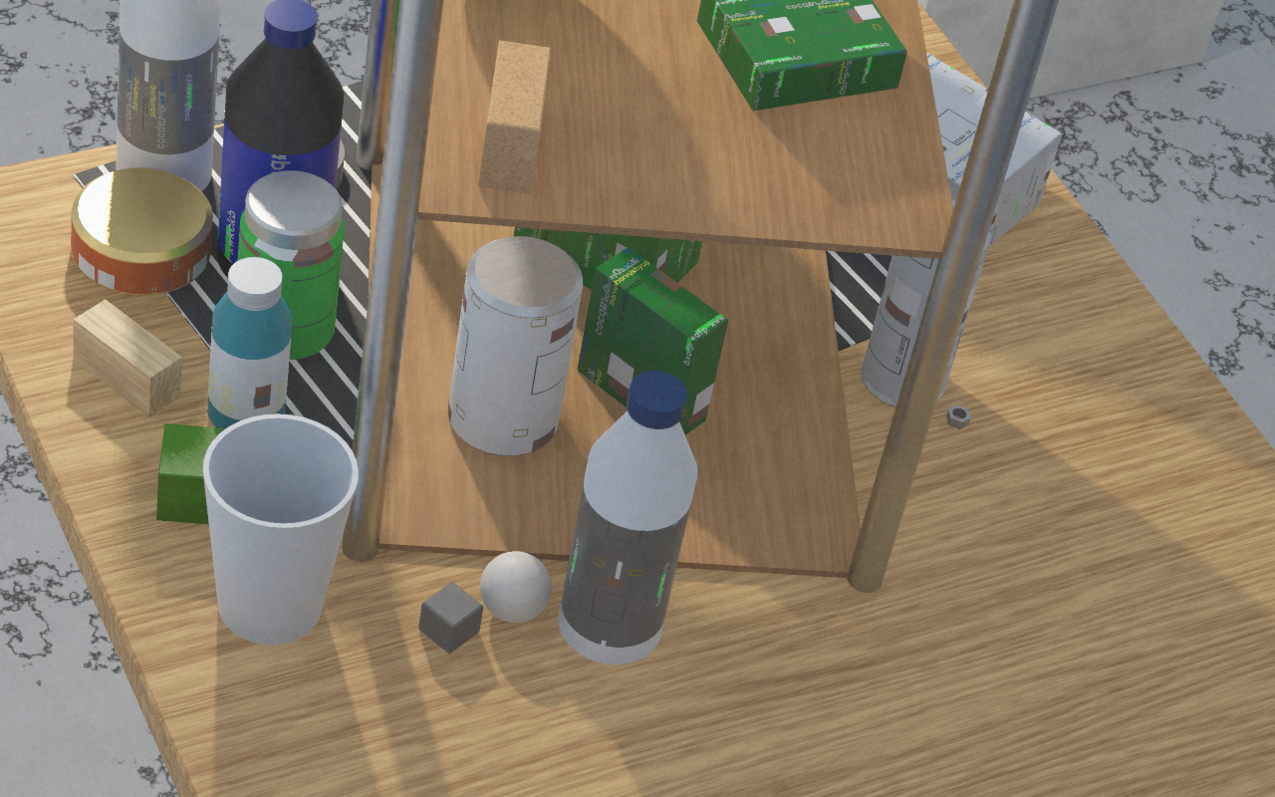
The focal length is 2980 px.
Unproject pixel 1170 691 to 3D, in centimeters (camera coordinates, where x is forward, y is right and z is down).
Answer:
(170.3, 30.5, 16.8)

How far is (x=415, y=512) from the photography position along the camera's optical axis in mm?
1709

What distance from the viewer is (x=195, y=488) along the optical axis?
1667 millimetres

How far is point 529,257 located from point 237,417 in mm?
196

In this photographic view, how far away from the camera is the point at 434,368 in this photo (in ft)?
5.88

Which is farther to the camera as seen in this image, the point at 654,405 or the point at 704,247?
the point at 704,247

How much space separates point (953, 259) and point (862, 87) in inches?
5.34

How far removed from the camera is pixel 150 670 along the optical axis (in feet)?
5.28

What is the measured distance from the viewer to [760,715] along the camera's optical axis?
5.407ft

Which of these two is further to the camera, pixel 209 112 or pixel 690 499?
pixel 209 112

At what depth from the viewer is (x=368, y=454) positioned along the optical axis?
162.1 cm

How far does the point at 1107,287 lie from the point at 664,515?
0.48 meters

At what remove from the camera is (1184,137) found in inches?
125.12

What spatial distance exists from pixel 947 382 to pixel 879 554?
0.639 feet

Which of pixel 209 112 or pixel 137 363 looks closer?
pixel 137 363

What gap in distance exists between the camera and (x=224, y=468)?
1601 millimetres

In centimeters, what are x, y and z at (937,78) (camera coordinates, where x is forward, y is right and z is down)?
(196.2, 19.8, -21.1)
